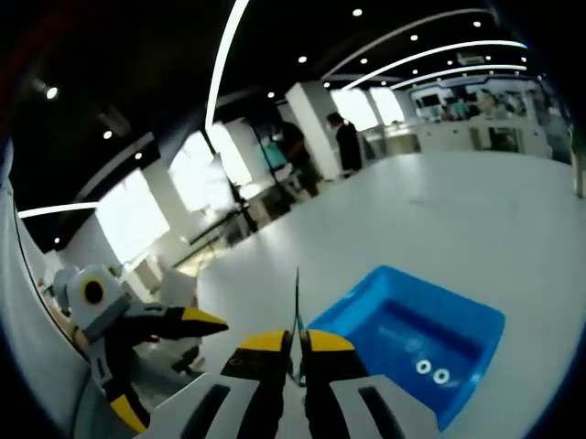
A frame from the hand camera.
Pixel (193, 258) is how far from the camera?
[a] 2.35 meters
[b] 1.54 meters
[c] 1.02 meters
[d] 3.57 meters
d
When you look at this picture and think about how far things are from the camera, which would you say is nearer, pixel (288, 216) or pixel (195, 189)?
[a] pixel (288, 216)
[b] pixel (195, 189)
a
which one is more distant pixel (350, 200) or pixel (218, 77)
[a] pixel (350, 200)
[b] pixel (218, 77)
b
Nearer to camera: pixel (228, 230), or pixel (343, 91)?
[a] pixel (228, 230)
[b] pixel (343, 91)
a
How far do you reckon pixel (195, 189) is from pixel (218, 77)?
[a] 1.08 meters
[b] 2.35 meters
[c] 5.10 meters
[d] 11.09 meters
b
